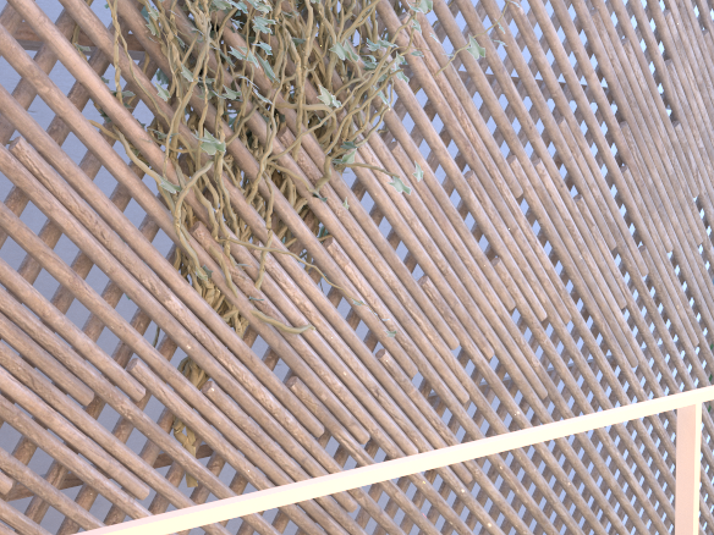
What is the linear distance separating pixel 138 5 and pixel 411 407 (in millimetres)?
1030

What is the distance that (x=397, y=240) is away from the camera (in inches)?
109

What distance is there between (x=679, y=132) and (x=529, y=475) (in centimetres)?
127

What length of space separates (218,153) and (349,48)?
444 millimetres

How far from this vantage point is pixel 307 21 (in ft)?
8.01

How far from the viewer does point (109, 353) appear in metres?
3.65

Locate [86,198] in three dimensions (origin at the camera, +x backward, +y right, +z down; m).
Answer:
(-2.10, -0.50, -0.11)

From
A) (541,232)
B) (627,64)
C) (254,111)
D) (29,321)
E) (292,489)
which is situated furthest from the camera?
(627,64)

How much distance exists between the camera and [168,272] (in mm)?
2195

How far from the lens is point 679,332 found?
3721 mm

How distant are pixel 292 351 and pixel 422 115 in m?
0.70

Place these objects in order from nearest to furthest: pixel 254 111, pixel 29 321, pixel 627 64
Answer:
1. pixel 29 321
2. pixel 254 111
3. pixel 627 64

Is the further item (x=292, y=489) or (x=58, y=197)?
(x=58, y=197)

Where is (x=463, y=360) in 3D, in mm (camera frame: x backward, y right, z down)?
(-2944, 296, 240)

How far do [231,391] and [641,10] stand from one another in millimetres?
1920

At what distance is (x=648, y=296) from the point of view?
11.7 ft

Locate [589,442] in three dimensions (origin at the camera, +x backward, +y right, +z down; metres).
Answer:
(-3.27, 0.74, 0.51)

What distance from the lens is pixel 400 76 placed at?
267cm

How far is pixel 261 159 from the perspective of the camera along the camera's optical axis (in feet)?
7.67

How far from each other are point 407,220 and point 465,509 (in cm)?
228

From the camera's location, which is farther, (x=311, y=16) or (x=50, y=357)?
(x=311, y=16)

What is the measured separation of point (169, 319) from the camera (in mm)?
2178

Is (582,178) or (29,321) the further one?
(582,178)
